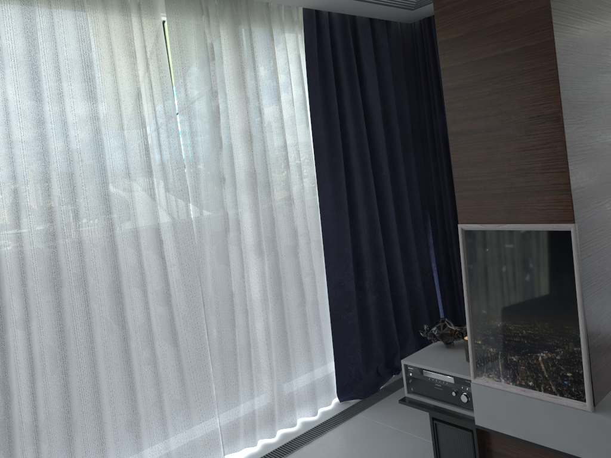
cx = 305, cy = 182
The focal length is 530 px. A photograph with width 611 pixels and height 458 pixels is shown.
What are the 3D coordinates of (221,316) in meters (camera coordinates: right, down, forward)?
(-0.46, 0.74, 2.90)

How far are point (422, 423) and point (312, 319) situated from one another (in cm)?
87

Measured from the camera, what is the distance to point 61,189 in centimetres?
240

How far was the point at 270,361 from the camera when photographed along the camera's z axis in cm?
305

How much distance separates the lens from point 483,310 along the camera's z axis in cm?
227

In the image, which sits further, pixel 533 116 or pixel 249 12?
pixel 249 12

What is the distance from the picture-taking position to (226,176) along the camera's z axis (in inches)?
118

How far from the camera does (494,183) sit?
2.20m

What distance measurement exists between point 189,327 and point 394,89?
2.33 m

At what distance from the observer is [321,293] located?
3.42 metres

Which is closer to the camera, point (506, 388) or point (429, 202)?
point (506, 388)

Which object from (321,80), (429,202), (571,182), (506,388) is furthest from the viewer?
(429,202)

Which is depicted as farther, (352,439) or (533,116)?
(352,439)

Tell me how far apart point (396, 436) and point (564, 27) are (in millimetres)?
2245

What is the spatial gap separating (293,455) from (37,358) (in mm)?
1425

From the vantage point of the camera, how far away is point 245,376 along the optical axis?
2.97m

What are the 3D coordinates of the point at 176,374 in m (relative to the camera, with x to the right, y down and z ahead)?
(-0.65, 0.97, 2.67)

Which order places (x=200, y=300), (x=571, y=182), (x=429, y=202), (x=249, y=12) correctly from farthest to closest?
(x=429, y=202) > (x=249, y=12) > (x=200, y=300) > (x=571, y=182)

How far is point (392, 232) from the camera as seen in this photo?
12.4 ft

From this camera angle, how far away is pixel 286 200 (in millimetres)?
3209

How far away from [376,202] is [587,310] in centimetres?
182

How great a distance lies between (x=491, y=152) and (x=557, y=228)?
40 cm

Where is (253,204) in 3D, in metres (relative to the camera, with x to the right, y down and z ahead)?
(-0.30, 0.13, 3.04)
